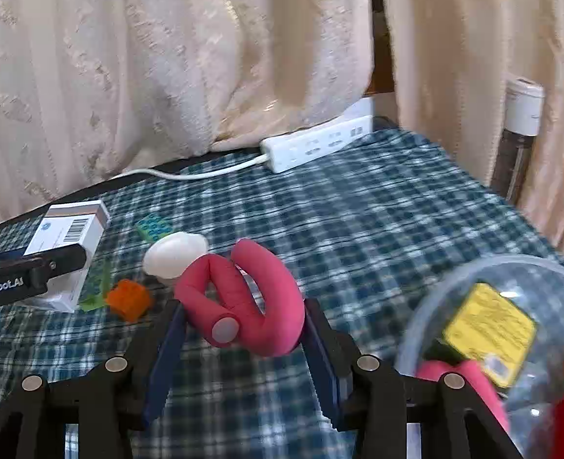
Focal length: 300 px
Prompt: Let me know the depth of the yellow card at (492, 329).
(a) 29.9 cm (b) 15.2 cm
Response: (b) 15.2 cm

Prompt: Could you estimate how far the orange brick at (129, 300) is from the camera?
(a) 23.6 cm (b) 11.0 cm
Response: (a) 23.6 cm

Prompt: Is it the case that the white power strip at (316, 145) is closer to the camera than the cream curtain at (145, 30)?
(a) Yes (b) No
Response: (b) No

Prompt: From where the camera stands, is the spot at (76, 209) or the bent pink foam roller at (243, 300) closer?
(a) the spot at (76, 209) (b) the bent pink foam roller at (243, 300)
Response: (b) the bent pink foam roller at (243, 300)

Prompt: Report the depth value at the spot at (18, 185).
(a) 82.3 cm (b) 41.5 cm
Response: (b) 41.5 cm

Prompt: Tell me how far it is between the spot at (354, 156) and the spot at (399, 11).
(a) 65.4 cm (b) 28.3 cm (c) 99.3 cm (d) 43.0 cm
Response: (b) 28.3 cm

